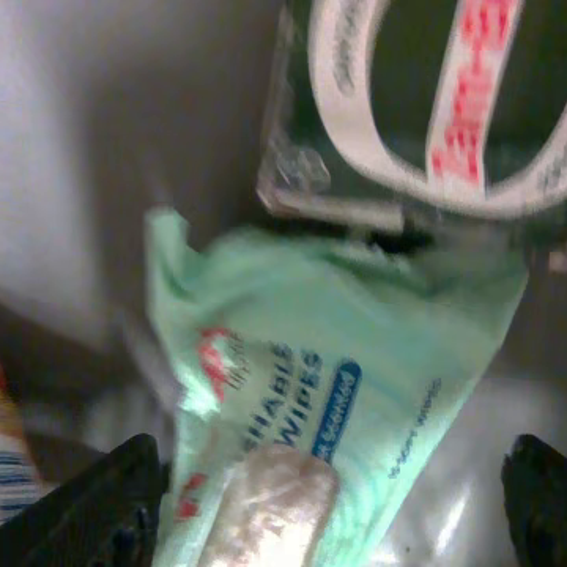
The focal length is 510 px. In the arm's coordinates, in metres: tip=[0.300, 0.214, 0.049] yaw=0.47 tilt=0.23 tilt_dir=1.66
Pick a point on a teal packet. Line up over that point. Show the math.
Teal packet: at (333, 339)
Going straight down, the gripper lands at: (322, 459)
Offset right in the picture ≈ 0.002 m
Offset up in the picture ≈ 0.022 m
Picture right, in the arm's axes = (cos(yaw), sin(yaw)) = (cos(0.47), sin(0.47)) = (0.892, 0.453)
Picture up, in the arm's axes = (-sin(yaw), cos(yaw)) = (-0.453, 0.892)
Move = offset right × picture right + offset up × picture up = 0.002 × (0.892, 0.453) + 0.022 × (-0.453, 0.892) = (-0.008, 0.021) m
Goal = tip + move = (0.300, 0.214) + (-0.008, 0.021) = (0.292, 0.235) m
Distance to move = √((-0.008)² + 0.021²) = 0.022 m
Lined up already (within 0.02 m)? 0.022 ≥ 0.02, so no
